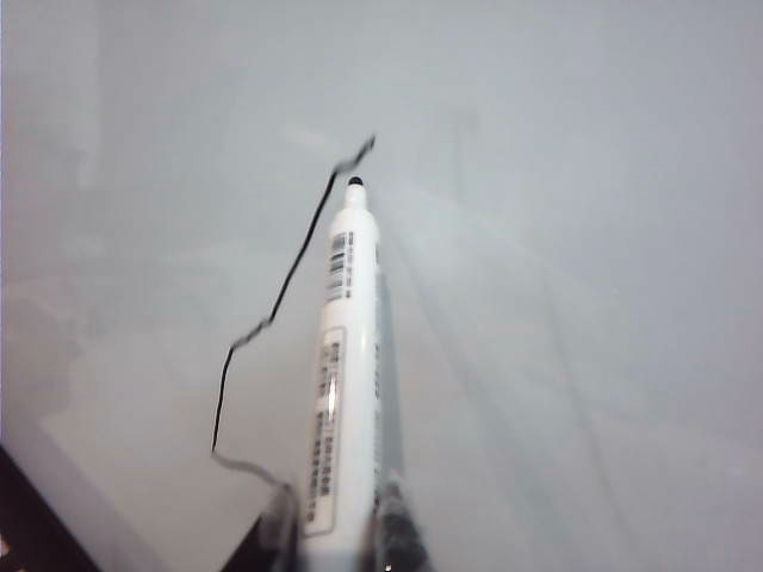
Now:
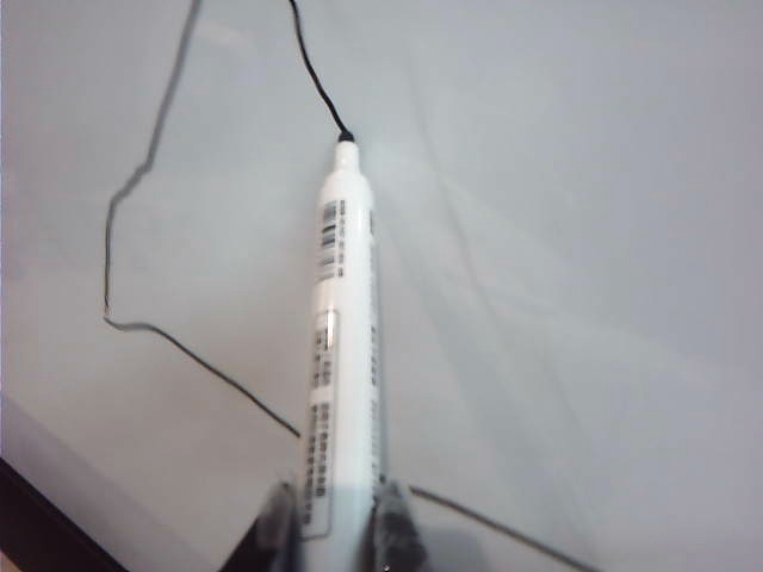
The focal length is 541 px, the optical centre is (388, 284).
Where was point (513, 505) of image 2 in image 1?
out of view
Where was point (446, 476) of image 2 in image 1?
out of view
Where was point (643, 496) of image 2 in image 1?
out of view
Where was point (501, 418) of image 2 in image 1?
out of view
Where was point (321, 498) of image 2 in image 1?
moved
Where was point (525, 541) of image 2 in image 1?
out of view
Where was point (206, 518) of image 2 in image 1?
out of view
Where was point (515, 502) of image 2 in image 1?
out of view
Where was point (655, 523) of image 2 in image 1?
out of view
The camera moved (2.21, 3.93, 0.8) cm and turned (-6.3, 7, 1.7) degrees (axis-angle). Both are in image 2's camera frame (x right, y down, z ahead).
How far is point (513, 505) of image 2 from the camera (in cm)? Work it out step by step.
In image 1: out of view, so can't triangulate
Depth ≈ 17.3 cm
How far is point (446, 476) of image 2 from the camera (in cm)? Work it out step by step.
In image 1: out of view, so can't triangulate
Depth ≈ 18.3 cm
